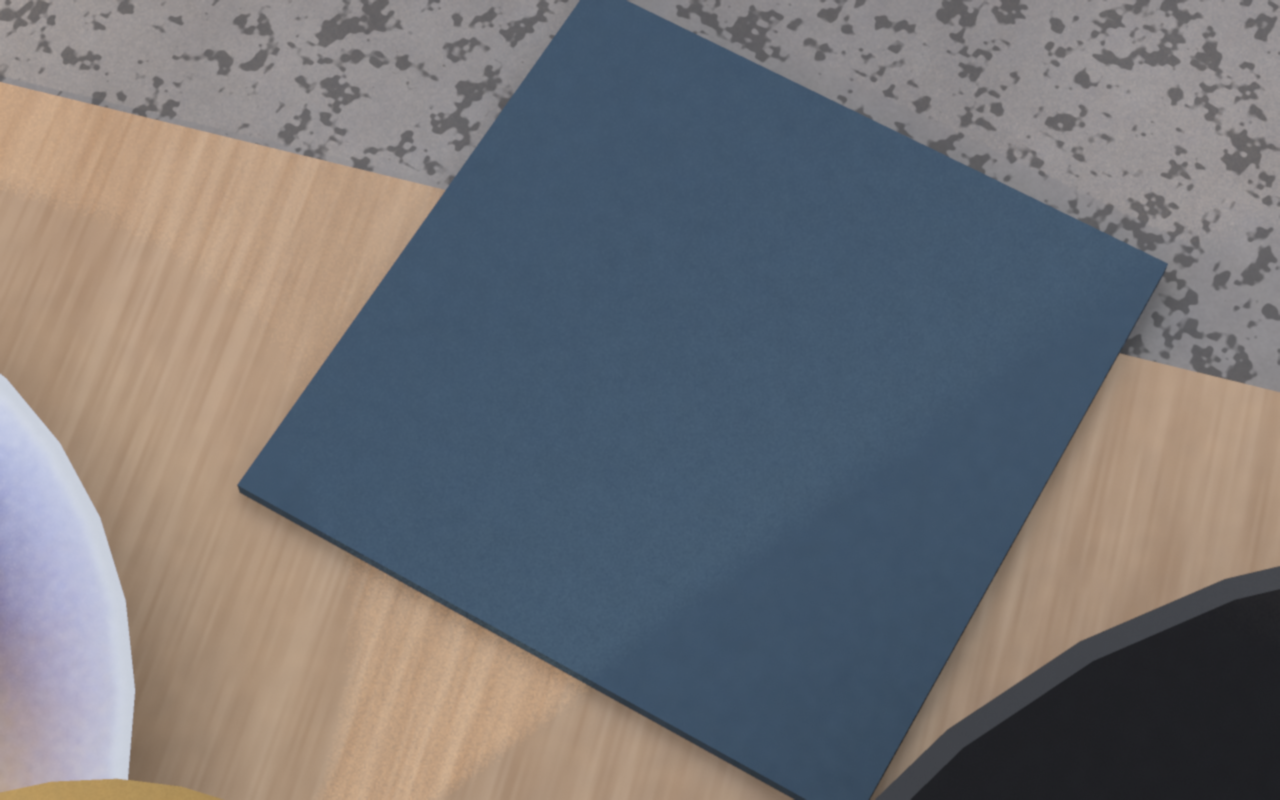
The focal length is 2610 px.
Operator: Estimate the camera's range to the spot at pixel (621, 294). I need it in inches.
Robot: 15.7 in
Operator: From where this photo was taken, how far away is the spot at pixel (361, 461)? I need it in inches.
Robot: 15.2 in
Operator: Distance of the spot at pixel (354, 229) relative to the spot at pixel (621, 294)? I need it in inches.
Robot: 1.7 in
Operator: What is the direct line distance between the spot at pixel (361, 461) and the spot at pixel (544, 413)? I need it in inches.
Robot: 1.1 in
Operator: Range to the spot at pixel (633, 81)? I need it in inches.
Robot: 16.3 in
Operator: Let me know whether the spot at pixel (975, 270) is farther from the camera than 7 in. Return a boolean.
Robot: true
